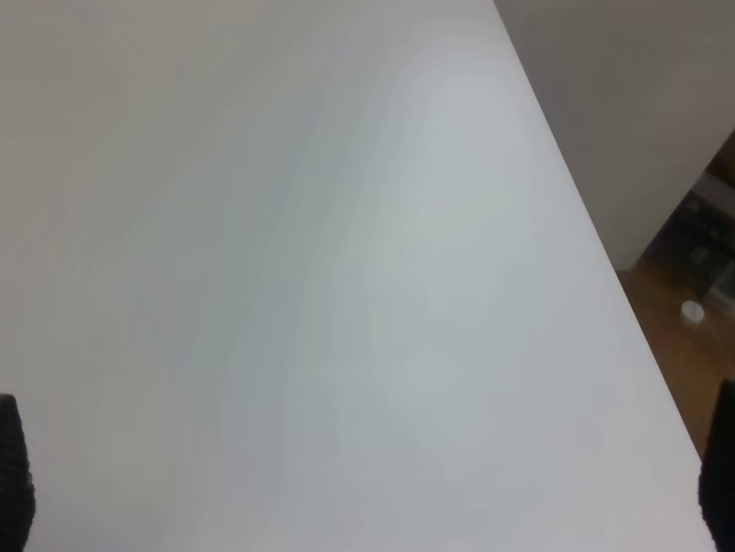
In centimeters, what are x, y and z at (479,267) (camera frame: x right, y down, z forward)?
(5.0, -0.4, 36.2)

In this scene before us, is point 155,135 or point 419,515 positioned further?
point 155,135

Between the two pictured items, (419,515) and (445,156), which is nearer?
(419,515)

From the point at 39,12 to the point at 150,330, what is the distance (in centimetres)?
24.1

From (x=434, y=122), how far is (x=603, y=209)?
24.97 inches

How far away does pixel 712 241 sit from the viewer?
1111mm

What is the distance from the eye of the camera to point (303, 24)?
46.7cm

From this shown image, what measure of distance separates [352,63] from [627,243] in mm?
712

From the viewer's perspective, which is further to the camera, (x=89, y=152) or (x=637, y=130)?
(x=637, y=130)

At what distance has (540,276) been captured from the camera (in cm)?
36.0

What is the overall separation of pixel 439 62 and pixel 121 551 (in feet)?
0.993

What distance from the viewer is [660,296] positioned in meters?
1.176

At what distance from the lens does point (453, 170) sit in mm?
399

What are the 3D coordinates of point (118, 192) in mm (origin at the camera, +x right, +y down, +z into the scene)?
(-118, -40, 379)

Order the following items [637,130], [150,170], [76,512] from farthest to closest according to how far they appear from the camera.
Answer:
[637,130], [150,170], [76,512]

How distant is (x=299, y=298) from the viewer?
346 mm

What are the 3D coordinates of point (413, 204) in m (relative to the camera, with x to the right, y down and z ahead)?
(0.022, -0.034, 0.384)

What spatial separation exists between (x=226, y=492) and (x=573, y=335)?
15.5 cm

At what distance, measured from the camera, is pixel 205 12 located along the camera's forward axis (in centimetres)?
47.0

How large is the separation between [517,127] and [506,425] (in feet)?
0.566

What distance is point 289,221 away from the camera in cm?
37.4

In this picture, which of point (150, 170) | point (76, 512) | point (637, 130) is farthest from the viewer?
point (637, 130)

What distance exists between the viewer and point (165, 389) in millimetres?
313
